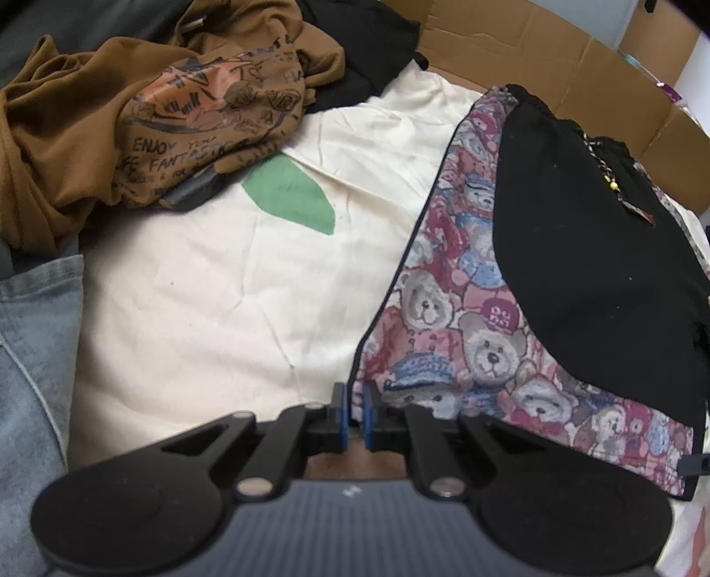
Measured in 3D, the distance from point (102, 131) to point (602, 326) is 14.1 inches.
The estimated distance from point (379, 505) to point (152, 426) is 4.9 inches.
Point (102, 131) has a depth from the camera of 5.2 inches.
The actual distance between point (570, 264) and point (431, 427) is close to 7.9 inches.
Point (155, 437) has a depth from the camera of 4.9 inches.
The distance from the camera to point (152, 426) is 5.0 inches.
